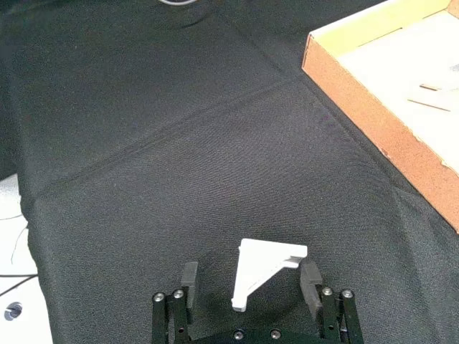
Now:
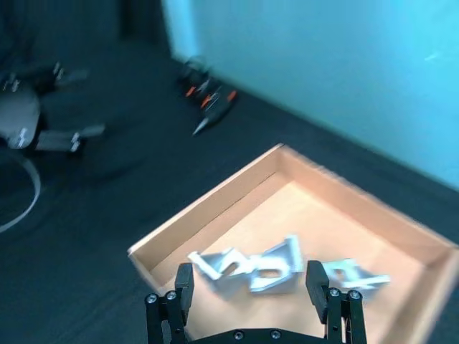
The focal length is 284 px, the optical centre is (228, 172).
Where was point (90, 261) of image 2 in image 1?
[254, 54]
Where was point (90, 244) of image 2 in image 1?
[251, 41]
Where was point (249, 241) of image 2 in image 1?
[411, 64]
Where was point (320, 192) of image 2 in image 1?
out of view
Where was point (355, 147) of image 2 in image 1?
out of view
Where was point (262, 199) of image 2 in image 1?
[426, 32]
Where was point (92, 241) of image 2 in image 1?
[254, 39]
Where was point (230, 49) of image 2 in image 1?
out of view
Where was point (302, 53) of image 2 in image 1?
out of view
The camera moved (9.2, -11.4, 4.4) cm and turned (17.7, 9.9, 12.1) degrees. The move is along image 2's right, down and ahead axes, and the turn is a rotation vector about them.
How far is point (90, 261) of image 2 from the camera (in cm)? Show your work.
Same point in image 1: (254, 54)
Lens distortion: small
Corrected for the turn = (254, 54) rotated by (-17.7, -9.9, -12.1) degrees = (190, 150)
Disparity in y = 150 − 261 = -111 px
Pixels from centre = 150 − 172 = -22 px
Depth = (focal length × move down − pixels from centre × move ahead) / disparity = (284 × (-11.4) − (-22) × 4.4) / (-111) = (-3237.6 − (-96.8)) / (-111) = -3140.8 / (-111) = 28.3 cm
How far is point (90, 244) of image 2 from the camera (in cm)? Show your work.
Same point in image 1: (251, 41)
Lens distortion: small
Corrected for the turn = (251, 41) rotated by (-17.7, -9.9, -12.1) degrees = (185, 139)
Disparity in y = 139 − 244 = -105 px
Pixels from centre = 139 − 172 = -33 px
Depth = (focal length × move down − pixels from centre × move ahead) / disparity = (284 × (-11.4) − (-33) × 4.4) / (-105) = (-3237.6 − (-145.2)) / (-105) = -3092.4 / (-105) = 29.5 cm
